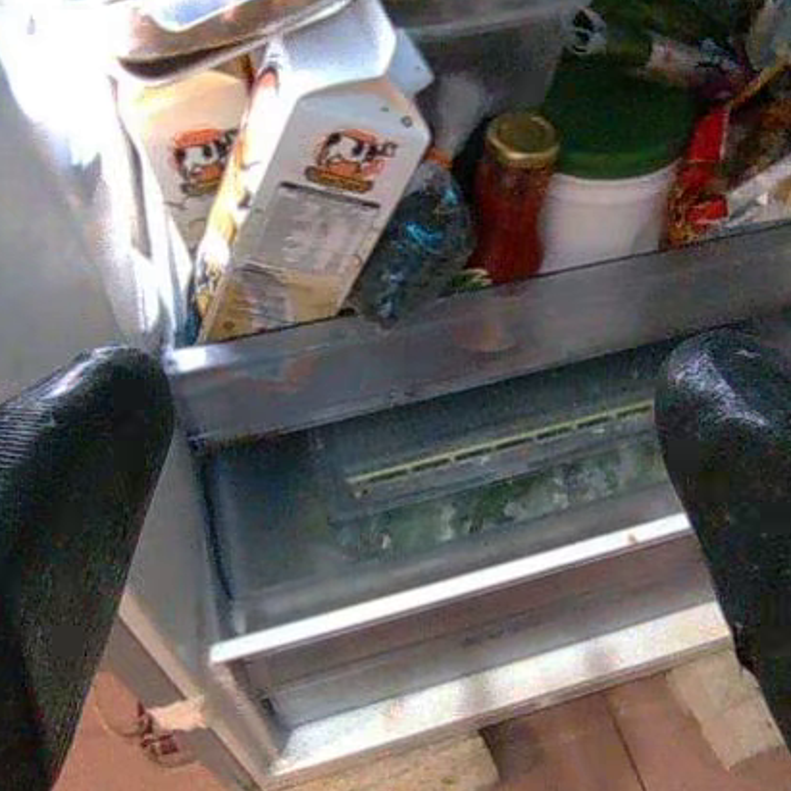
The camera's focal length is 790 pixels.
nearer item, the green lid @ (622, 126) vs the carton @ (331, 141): carton
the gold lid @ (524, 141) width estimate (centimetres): 4
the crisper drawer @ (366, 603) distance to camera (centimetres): 45
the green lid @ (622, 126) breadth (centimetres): 8
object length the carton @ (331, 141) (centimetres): 17
